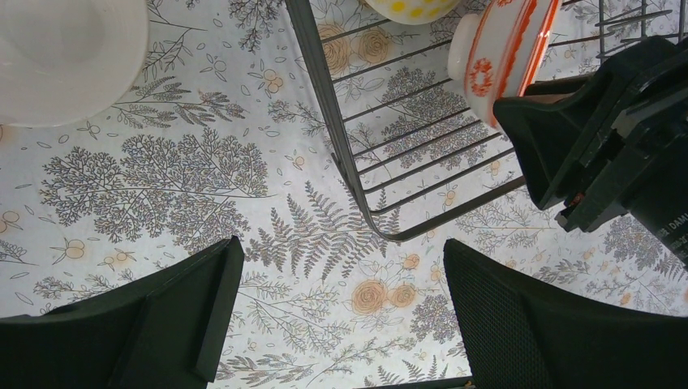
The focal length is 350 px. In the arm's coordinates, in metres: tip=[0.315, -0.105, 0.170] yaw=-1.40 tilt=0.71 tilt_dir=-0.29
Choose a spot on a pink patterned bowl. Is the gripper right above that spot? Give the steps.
Pink patterned bowl: pixel (500, 40)
Spot straight below the gripper: (274, 175)
Error right in the picture ≈ 0.131 m
Error up in the picture ≈ 0.098 m
Picture right, in the arm's axes = (cos(yaw), sin(yaw)) = (cos(-1.40), sin(-1.40)) = (0.170, -0.985)
Picture up, in the arm's axes = (-sin(yaw), cos(yaw)) = (0.985, 0.170)
Move = error right · picture right + error up · picture up = 0.131 · (0.170, -0.985) + 0.098 · (0.985, 0.170) = (0.119, -0.112) m
Goal = tip + move = (0.315, -0.105) + (0.119, -0.112) = (0.434, -0.217) m
Length of the move = √(0.119² + (-0.112)²) = 0.163 m
Lined up (within 0.02 m)? 0.163 ≥ 0.02, so no
